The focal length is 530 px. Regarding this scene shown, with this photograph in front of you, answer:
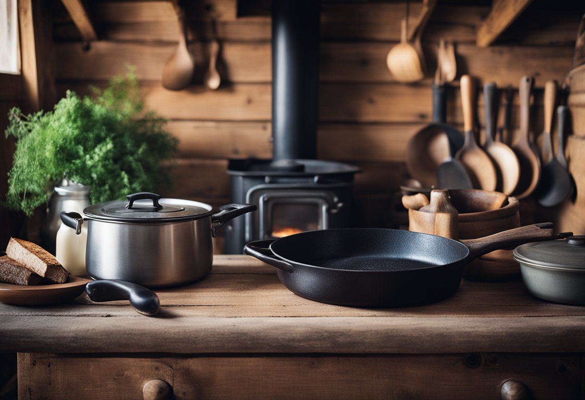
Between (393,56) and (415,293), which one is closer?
(415,293)

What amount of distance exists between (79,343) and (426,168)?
1.96 m

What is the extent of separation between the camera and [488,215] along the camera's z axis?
118 centimetres

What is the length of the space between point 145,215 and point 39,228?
1358 millimetres

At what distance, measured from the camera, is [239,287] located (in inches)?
43.7

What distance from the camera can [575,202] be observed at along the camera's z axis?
2064 mm

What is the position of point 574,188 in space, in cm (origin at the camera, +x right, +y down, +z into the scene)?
(111, -5, 208)

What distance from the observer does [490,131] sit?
2395 millimetres

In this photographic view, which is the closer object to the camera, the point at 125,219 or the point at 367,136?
the point at 125,219

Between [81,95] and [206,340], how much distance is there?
198 cm

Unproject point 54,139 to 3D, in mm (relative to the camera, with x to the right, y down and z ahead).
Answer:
(-759, -194, 1696)

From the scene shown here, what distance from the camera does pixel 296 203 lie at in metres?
2.13

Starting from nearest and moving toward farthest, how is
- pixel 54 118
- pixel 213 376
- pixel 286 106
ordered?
pixel 213 376 < pixel 54 118 < pixel 286 106

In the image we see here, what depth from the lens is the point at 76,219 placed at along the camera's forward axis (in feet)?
3.66

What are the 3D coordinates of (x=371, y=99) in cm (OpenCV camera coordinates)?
(38, -49, 257)

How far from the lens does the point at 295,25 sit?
2.30m

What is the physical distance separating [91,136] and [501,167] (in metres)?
1.70

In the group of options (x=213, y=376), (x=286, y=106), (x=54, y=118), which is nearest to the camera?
(x=213, y=376)

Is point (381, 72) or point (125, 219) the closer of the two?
point (125, 219)

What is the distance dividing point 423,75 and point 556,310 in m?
1.68

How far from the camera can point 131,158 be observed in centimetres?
198

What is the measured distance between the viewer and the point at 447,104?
255 centimetres

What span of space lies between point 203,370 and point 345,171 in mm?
1312
